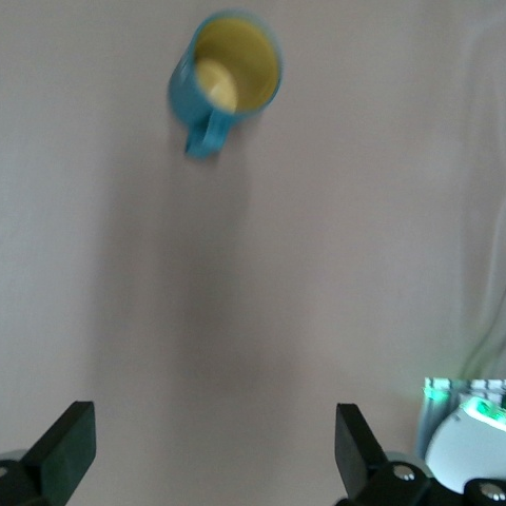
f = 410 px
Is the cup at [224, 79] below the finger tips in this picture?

no

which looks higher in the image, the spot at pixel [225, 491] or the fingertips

the fingertips

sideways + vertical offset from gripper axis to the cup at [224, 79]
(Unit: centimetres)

0.9 to the left, 21.6 up

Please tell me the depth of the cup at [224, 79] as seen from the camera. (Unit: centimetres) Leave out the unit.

40.2

